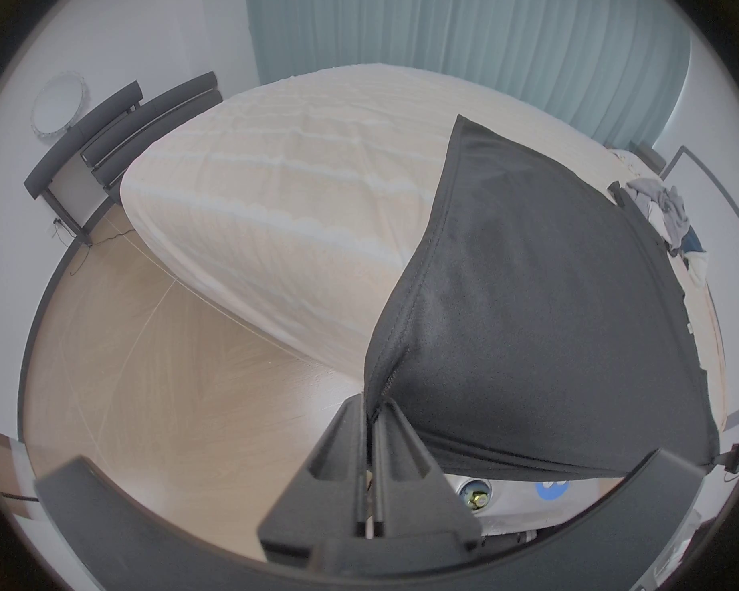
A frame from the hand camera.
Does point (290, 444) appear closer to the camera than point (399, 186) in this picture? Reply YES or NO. NO
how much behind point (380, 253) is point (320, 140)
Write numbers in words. seven centimetres
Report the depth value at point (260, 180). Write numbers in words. eighteen centimetres
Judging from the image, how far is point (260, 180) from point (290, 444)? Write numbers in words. fifty-three centimetres
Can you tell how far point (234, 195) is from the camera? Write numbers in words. seventeen centimetres
